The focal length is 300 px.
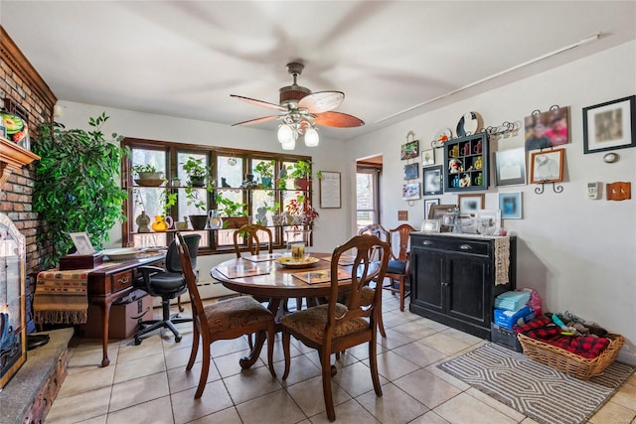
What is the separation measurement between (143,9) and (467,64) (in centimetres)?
241

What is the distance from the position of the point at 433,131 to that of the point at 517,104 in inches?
37.3

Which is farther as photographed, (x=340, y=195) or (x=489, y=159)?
(x=340, y=195)

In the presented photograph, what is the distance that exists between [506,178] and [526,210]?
36 cm

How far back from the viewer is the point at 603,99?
93.2 inches

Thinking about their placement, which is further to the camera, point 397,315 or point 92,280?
point 397,315

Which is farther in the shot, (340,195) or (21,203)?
(340,195)

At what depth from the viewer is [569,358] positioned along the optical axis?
6.88 feet

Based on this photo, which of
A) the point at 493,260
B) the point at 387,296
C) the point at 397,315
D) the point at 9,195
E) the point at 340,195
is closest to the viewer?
the point at 9,195

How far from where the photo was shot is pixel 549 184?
2.69 m

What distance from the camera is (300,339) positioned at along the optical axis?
1.90 meters

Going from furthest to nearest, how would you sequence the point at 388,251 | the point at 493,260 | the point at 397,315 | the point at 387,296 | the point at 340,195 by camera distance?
1. the point at 340,195
2. the point at 387,296
3. the point at 397,315
4. the point at 493,260
5. the point at 388,251

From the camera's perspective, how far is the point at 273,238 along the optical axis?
4535 mm

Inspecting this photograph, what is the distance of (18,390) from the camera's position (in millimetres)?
1496

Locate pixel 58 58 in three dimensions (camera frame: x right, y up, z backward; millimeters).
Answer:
(-2027, 1201, -2301)

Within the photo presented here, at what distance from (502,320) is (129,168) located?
4.28 meters

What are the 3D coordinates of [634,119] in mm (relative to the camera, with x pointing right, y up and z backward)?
(2366, 691, -2205)

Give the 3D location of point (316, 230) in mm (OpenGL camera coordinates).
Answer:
(-25, -311, -4859)

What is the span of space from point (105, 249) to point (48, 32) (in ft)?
7.37

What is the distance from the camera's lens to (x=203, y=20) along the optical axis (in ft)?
6.14

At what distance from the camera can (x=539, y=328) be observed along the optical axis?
2.43 m

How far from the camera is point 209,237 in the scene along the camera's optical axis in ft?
13.3

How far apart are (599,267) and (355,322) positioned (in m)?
2.13
